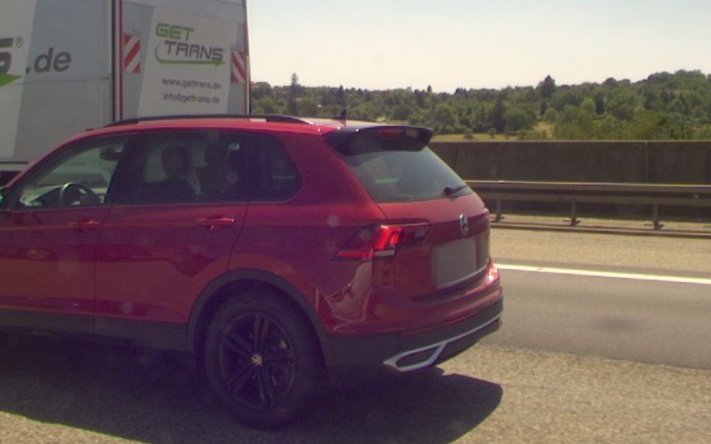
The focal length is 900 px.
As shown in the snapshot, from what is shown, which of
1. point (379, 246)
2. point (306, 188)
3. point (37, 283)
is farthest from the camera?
point (37, 283)

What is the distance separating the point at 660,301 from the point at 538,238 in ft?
18.1

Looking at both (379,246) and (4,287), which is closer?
(379,246)

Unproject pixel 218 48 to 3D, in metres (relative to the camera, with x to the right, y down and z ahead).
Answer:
(-1.79, -2.17, 11.47)

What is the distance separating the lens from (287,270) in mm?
4614

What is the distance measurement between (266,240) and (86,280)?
1267mm

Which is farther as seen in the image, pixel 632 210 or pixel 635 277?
pixel 632 210

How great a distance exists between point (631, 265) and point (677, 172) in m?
4.98

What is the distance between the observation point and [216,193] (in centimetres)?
503

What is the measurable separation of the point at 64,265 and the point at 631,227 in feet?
37.1

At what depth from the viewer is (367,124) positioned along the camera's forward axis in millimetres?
5254

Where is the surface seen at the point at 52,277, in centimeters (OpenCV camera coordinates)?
(-184, 32, 539)

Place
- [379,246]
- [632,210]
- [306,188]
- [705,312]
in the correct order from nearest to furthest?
[379,246] < [306,188] < [705,312] < [632,210]

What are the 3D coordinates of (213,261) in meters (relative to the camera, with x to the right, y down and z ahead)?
(-0.77, 0.20, 4.83)

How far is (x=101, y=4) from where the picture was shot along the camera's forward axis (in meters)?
9.83

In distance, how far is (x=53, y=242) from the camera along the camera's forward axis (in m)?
5.40

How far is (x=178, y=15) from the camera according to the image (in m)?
10.7

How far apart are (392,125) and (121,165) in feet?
5.44

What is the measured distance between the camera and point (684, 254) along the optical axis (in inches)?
482

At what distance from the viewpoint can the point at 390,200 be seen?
4.47m

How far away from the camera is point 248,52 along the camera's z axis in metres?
12.0

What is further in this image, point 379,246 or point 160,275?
point 160,275

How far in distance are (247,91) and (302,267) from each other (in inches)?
304
